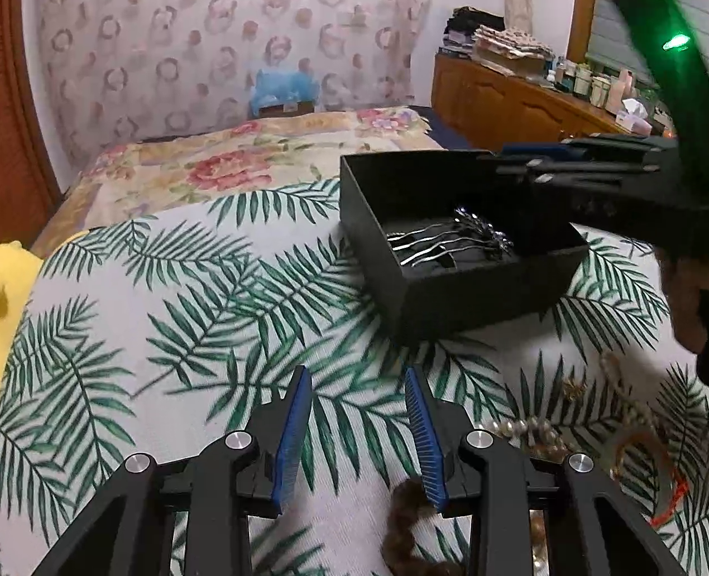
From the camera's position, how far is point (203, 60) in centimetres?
144.2

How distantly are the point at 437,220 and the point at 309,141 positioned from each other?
3.205ft

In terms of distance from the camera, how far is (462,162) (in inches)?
9.94

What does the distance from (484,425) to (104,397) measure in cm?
21.2

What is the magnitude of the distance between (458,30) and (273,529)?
7.649 feet

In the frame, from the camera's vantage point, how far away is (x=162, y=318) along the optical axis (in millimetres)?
197

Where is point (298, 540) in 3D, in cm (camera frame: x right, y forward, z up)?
(-2.5, 11.7, -10.8)

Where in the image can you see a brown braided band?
[405, 535]

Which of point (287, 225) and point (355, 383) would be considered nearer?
point (355, 383)

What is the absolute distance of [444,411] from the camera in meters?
0.09

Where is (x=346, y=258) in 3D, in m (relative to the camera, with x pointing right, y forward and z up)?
(-0.006, 0.240, 0.021)

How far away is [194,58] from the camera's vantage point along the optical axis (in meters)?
1.42

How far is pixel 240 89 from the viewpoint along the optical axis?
164.4cm

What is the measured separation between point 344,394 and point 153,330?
126mm

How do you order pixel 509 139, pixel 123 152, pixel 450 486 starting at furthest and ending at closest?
pixel 509 139 > pixel 123 152 > pixel 450 486

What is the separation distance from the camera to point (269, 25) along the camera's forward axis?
4.736 feet

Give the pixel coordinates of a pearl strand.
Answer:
[545, 428]

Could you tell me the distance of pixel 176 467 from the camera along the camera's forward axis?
0.07 m

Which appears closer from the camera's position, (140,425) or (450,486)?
(450,486)

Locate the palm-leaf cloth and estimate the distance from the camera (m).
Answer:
(193,301), 0.208 m
